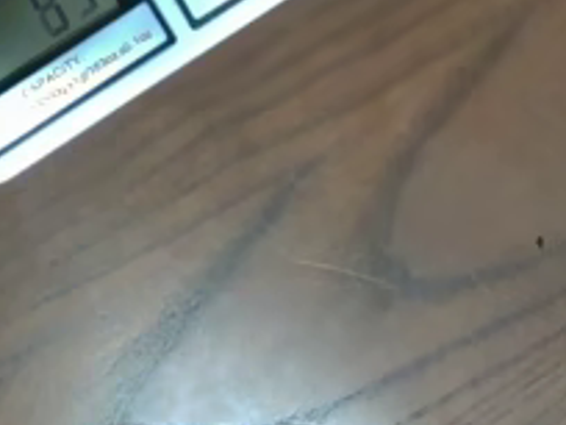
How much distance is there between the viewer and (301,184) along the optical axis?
0.28m

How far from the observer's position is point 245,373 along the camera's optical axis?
0.28 meters

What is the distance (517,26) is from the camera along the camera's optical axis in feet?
0.98

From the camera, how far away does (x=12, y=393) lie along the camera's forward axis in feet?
0.87

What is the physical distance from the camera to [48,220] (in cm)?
26.4

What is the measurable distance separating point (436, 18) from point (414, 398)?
0.12m

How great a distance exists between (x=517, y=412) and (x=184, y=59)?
6.19 inches

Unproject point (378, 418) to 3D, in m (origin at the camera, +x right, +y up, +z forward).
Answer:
(0.029, -0.066, 0.294)

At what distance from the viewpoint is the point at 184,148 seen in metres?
0.27

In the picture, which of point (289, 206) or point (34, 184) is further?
point (289, 206)

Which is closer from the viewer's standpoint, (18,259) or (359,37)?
(18,259)

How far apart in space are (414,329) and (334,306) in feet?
0.09

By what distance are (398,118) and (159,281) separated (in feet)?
0.29

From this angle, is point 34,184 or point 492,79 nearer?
point 34,184

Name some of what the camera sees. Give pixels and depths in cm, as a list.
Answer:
- display (48, 12): 24.3 cm

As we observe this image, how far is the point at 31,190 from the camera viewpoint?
10.34 inches

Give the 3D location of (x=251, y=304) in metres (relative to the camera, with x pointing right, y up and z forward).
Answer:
(-0.011, -0.029, 0.282)

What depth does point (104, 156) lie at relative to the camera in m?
0.27
